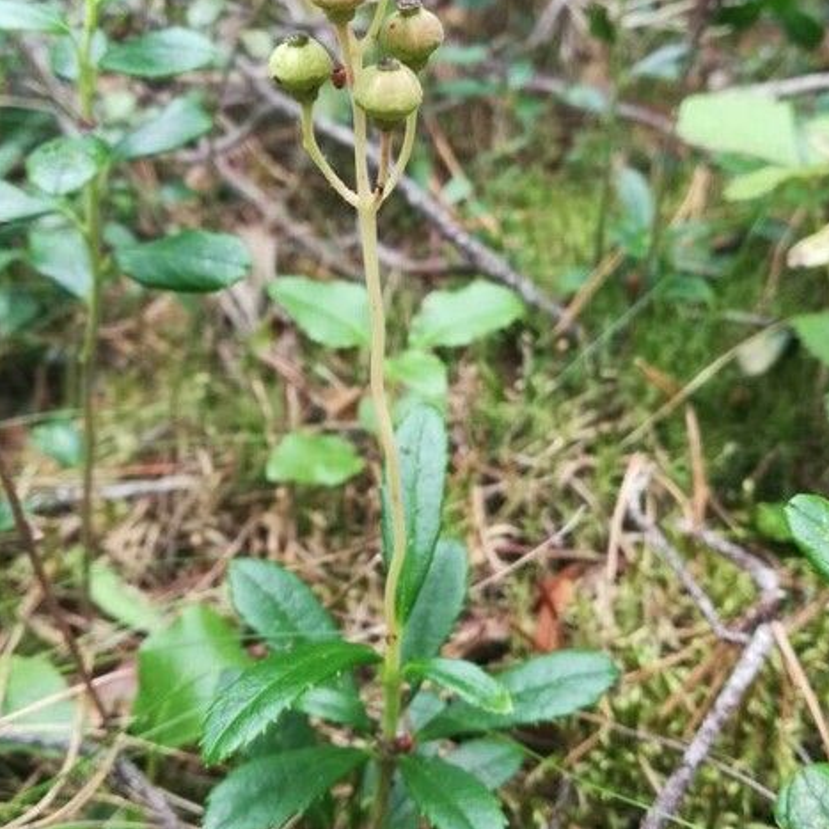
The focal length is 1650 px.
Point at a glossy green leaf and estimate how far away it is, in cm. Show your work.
Location: (418, 497)
Opposite edges: (405, 618), (426, 405)
Span in the image = sqrt((426 - 405)^2 + (618 - 405)^2) = 214 px
Actual span: about 2.7 cm
Depth = focal length * actual span / span in the image = 1650 * 2.7 / 214 = 20.8 cm
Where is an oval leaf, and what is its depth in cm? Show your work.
Location: (187, 261)
Opposite edges: (119, 263), (249, 260)
Span in the image = sqrt((249 - 119)^2 + (263 - 260)^2) = 130 px
Actual span: about 1.8 cm
Depth = focal length * actual span / span in the image = 1650 * 1.8 / 130 = 22.8 cm
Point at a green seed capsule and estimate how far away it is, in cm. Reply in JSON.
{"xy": [412, 34], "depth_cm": 17.2}
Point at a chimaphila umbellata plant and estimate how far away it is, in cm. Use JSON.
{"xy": [423, 567], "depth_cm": 20.3}
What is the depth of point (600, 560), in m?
0.26
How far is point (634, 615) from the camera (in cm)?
24.9
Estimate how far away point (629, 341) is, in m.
0.29
